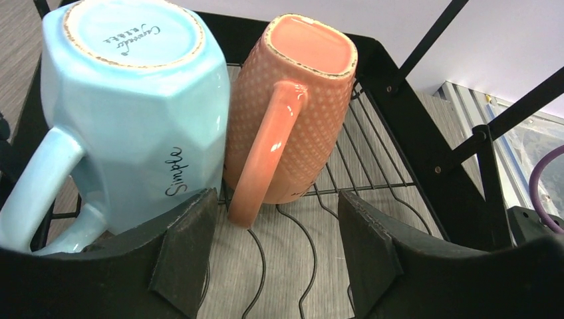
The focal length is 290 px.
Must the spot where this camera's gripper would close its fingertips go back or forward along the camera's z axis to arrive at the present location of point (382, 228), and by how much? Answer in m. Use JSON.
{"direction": "back", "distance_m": 0.058}

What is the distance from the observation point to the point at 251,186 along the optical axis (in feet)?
0.454

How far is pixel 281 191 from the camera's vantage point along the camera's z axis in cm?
18.8

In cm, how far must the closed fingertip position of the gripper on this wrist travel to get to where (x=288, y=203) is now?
6.8

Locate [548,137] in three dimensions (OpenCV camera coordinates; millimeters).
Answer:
(391, -35, 417)

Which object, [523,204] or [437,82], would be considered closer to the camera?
[523,204]

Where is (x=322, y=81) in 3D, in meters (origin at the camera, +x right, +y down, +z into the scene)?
(0.019, -0.038, 0.136)

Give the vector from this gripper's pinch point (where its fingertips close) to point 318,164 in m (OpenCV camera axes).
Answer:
(0.025, -0.016, 0.032)

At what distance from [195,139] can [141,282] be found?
0.195ft

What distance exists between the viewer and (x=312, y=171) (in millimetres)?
184

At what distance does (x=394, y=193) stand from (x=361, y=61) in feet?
0.505

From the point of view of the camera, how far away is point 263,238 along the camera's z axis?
0.194 metres

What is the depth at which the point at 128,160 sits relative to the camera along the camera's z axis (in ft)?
0.353

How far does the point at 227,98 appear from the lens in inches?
4.93

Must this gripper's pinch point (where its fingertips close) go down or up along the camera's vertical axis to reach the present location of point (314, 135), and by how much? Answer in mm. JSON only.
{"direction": "up", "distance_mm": 32}

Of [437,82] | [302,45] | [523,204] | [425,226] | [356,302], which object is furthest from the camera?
[437,82]

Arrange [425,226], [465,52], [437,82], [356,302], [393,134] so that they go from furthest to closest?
[437,82], [465,52], [393,134], [425,226], [356,302]

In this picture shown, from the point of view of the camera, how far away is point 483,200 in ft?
0.673

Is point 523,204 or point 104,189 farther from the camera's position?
point 523,204

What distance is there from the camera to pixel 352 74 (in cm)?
14.4

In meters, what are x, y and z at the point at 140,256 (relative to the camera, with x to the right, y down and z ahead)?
(-0.034, 0.023, 0.069)

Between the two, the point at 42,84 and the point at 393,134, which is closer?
the point at 42,84

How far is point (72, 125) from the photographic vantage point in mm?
99

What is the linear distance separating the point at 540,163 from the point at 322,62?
0.920 feet

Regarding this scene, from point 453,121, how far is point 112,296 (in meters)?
0.424

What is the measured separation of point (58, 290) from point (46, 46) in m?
0.086

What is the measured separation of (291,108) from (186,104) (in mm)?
51
